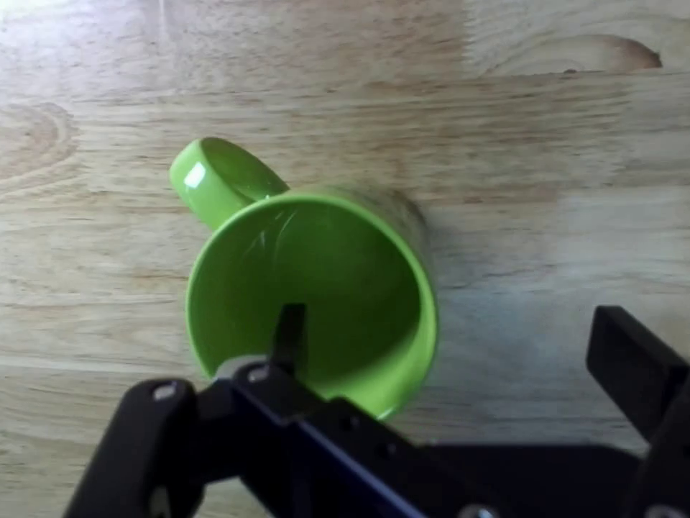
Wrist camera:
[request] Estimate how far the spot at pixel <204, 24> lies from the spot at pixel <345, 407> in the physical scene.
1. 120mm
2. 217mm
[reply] 2
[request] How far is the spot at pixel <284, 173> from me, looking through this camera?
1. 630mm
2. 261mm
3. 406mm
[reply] 2
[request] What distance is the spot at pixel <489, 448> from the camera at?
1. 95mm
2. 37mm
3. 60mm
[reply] 1
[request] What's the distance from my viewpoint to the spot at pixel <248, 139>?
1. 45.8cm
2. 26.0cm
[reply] 2
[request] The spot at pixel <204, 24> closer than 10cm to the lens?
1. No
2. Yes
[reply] 1
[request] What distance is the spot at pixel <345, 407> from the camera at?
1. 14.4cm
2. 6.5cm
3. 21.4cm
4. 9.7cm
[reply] 4
